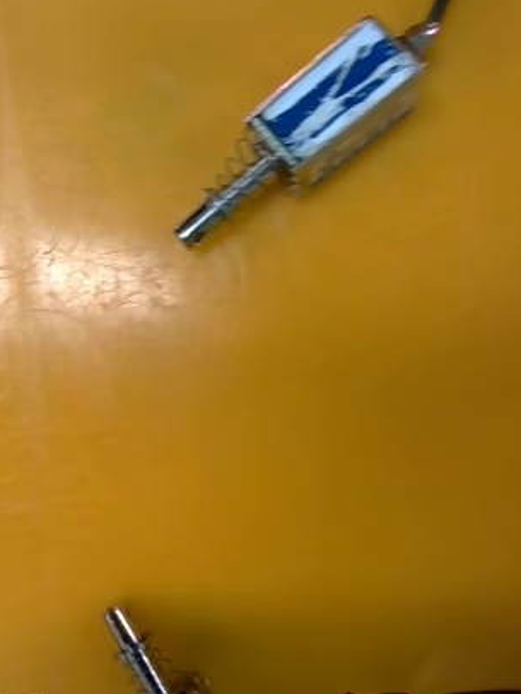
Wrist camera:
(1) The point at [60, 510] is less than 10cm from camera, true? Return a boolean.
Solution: False
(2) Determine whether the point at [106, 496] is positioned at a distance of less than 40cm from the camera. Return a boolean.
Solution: True
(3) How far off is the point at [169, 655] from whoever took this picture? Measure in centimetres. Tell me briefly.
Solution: The point at [169, 655] lies at roughly 14.5cm from the camera.
